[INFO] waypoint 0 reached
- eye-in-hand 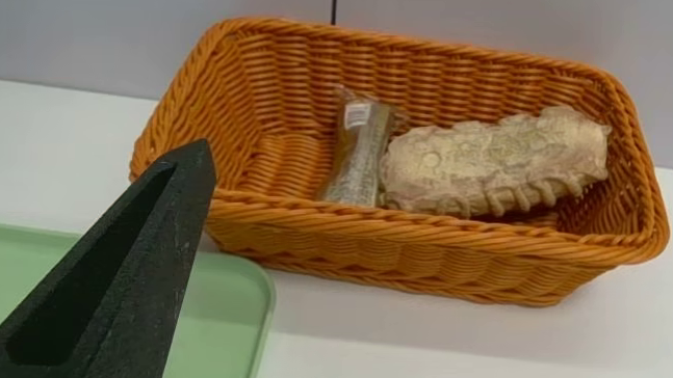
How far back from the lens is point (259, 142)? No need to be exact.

The range from the camera to point (259, 142) is 0.51 m.

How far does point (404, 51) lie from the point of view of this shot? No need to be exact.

The estimated depth of point (404, 51) from the camera is 0.48 m.

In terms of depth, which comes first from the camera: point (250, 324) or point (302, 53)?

Between point (302, 53) and point (250, 324), the nearer to the camera turns out to be point (250, 324).

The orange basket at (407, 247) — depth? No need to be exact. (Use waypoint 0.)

Looking through the camera, the orange basket at (407, 247) is about 0.37 m away.

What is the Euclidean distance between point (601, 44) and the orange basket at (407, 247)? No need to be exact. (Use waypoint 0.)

Point (601, 44) and the orange basket at (407, 247) are 0.23 m apart.

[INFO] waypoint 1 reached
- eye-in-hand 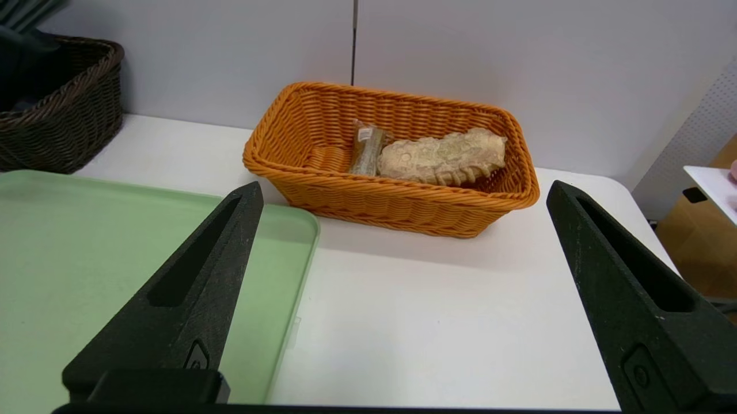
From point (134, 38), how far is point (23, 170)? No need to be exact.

The direct distance between point (134, 38) and point (23, 170) works out to 0.21 m.

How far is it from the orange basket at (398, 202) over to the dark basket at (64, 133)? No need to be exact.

The straight-line distance between the orange basket at (398, 202) and the dark basket at (64, 133) is 0.38 m.

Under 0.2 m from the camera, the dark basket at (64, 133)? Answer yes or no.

No.

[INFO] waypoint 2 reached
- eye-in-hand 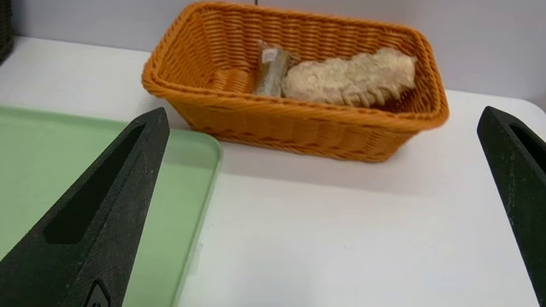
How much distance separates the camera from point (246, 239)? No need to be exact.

The image puts point (246, 239) at a depth of 0.37 m.

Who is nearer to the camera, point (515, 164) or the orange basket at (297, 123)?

Between point (515, 164) and the orange basket at (297, 123), the one more in the foreground is point (515, 164).

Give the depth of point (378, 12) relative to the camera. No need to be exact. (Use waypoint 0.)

Point (378, 12) sits 0.48 m from the camera.

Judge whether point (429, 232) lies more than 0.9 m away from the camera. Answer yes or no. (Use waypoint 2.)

No.

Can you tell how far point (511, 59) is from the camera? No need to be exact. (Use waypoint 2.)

Point (511, 59) sits 0.51 m from the camera.

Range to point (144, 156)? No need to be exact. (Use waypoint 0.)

Point (144, 156) is at a depth of 0.38 m.

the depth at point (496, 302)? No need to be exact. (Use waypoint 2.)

Seen from the camera, point (496, 302) lies at a depth of 0.34 m.

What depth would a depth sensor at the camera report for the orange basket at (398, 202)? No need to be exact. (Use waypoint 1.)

The distance between the camera and the orange basket at (398, 202) comes out to 0.38 m.

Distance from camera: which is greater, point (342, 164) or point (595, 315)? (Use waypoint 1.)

Of point (342, 164) and point (595, 315), the one with the larger depth is point (342, 164).

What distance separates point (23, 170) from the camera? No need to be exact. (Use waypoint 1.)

The camera is separated from point (23, 170) by 0.43 m.

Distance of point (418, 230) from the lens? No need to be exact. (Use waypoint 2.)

Relative to the camera, point (418, 230) sits at a depth of 0.39 m.

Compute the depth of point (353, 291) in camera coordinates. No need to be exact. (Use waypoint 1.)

The camera depth at point (353, 291) is 0.37 m.

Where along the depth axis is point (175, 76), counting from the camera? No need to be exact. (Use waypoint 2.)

The distance from the camera to point (175, 76) is 0.44 m.

